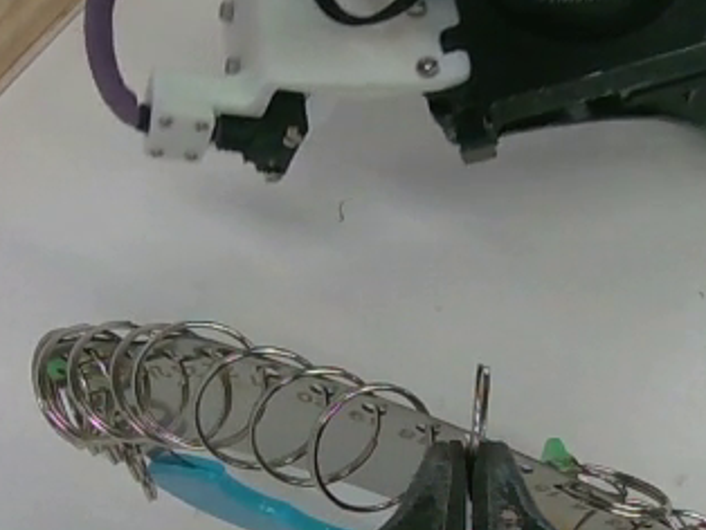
Camera distance of the spot at pixel (66,295)?
340 millimetres
How far off is the spot at pixel (320,279) from the spot at pixel (66,295)?
94 millimetres
Of the two, the spot at pixel (482,7) and the spot at pixel (250,180), which is closest to the camera?
The spot at pixel (482,7)
Which would the camera see as farther away: the spot at pixel (533,1) or the spot at pixel (25,344)?
The spot at pixel (25,344)
